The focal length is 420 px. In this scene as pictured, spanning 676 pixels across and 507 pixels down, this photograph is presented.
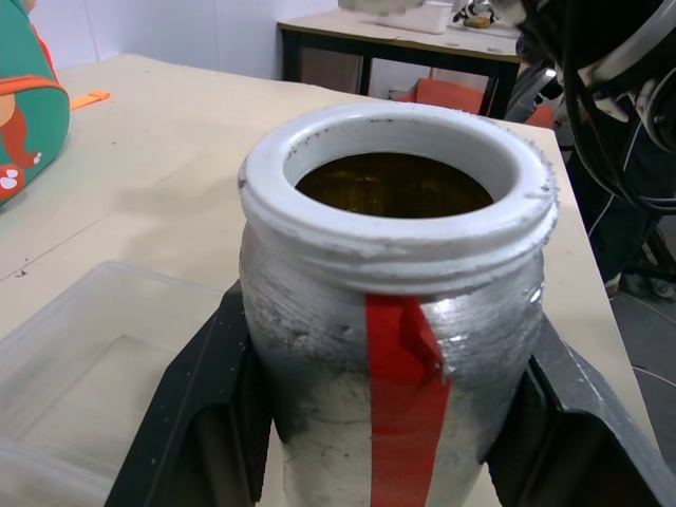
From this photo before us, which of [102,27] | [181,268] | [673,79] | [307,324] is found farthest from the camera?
[102,27]

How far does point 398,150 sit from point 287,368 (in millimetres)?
39

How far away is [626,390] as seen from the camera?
9.36 inches

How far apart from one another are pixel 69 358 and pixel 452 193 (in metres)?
0.233

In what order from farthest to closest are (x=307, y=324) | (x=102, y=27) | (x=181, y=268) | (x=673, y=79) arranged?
(x=102, y=27) → (x=181, y=268) → (x=673, y=79) → (x=307, y=324)

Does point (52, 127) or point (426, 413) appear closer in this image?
point (426, 413)

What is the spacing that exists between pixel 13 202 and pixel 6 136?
66mm

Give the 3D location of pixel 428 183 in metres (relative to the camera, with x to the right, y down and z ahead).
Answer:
(0.016, -0.012, 0.072)

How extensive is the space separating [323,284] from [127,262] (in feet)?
0.923

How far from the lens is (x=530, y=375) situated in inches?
2.49

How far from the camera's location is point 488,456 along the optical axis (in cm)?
7.2

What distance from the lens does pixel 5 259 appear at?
288mm

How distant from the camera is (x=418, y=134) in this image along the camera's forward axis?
0.219 ft

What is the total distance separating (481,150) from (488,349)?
30 mm

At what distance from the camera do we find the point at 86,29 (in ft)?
2.151

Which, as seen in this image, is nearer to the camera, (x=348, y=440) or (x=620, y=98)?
(x=348, y=440)

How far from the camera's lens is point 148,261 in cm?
29.4

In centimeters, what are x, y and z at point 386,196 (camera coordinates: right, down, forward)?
(0.9, -1.1, 7.5)

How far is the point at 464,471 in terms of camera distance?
0.069m

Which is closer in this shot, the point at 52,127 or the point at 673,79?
the point at 673,79

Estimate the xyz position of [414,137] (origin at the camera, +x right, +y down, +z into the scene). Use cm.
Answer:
(1.2, -1.9, 6.7)

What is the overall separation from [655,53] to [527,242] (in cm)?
22.5

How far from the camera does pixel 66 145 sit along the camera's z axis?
437 millimetres
